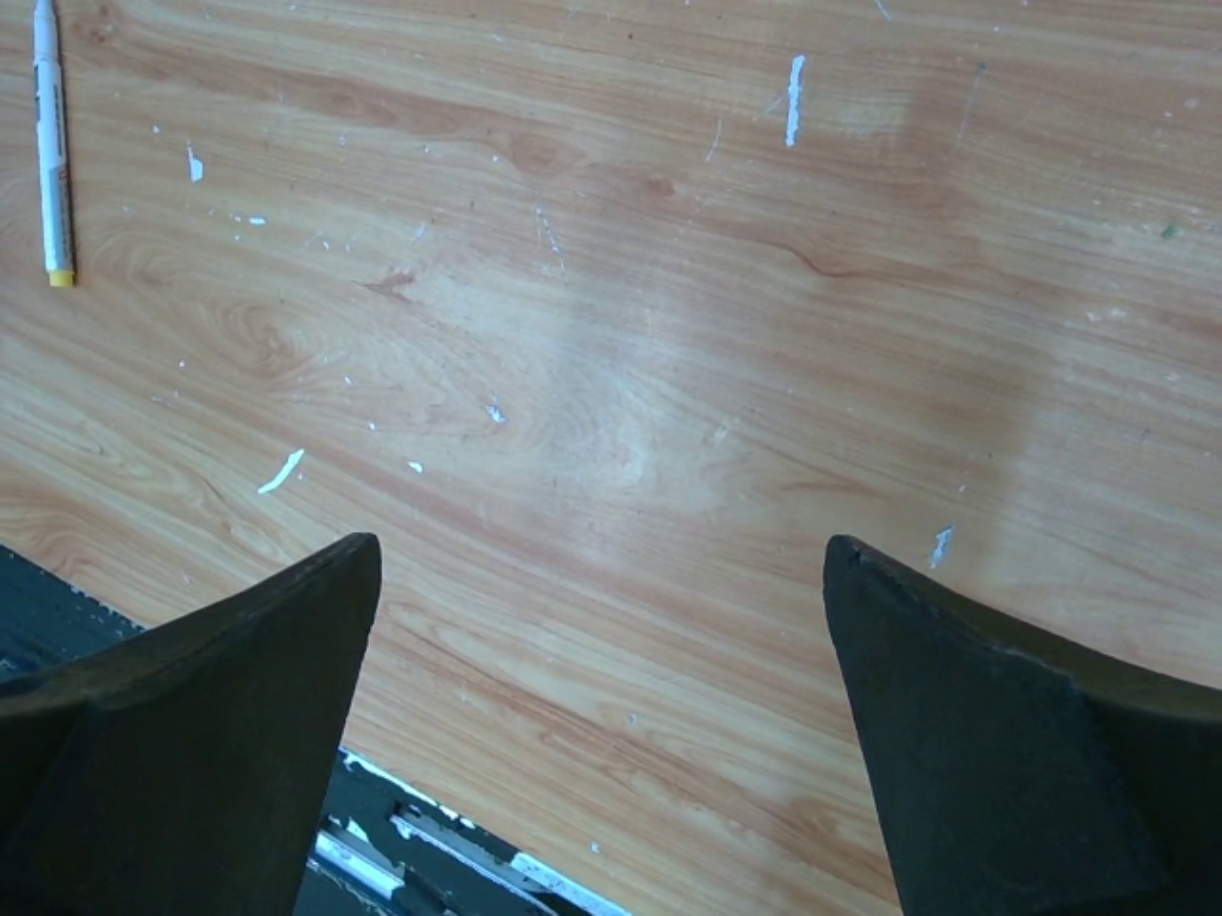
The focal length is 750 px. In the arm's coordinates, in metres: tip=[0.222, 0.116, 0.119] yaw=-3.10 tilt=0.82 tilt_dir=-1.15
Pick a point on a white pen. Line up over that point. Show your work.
White pen: at (48, 77)
Spot straight below the gripper: (705, 476)
Error right in the picture: about -0.307 m
Error up in the picture: about 0.168 m
Picture right, in the arm's axes = (cos(yaw), sin(yaw)) = (cos(-3.10), sin(-3.10)) = (-0.999, -0.042)
Picture up, in the arm's axes = (-sin(yaw), cos(yaw)) = (0.042, -0.999)
Move = error right * picture right + error up * picture up = -0.307 * (-0.999, -0.042) + 0.168 * (0.042, -0.999) = (0.314, -0.155) m
Target = tip + move = (0.222, 0.116) + (0.314, -0.155) = (0.536, -0.039) m
Distance to move = sqrt(0.314^2 + (-0.155)^2) = 0.350 m
Lined up already (within 0.02 m)? 0.350 >= 0.02, so no
